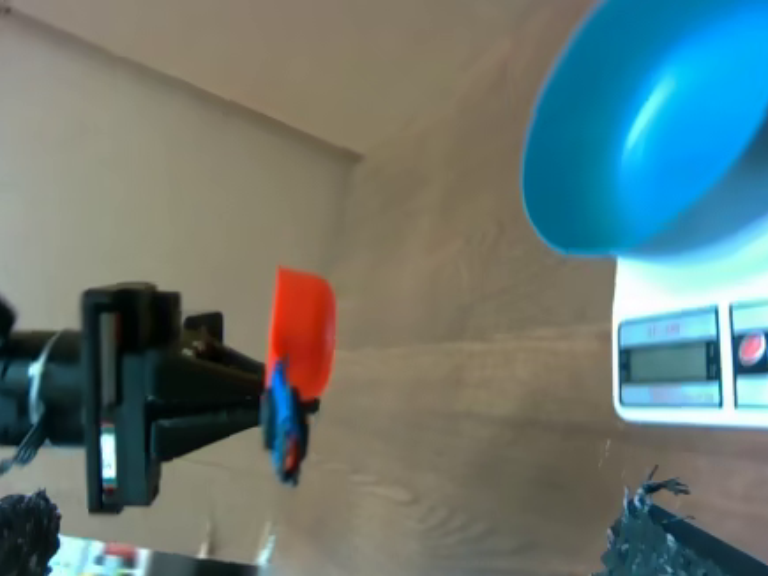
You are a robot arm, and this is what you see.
Aligning the TCP with the scoop at column 302, row 336 requires a shift to the left.
Only counting the approach direction, the scoop at column 302, row 336 is forward of the fingertip plane by 0.146 m.
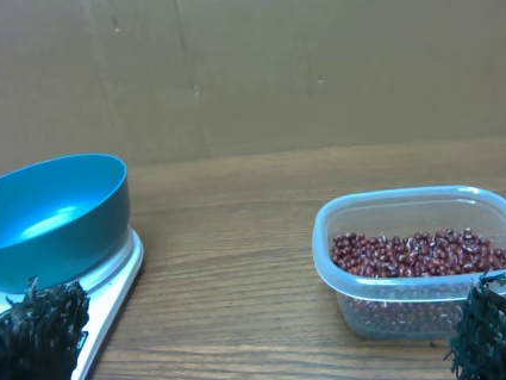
Aligning the TCP with the bowl at column 30, row 219 requires a shift to the left.
Only counting the approach direction, the bowl at column 30, row 219 is forward of the fingertip plane by 0.278 m.
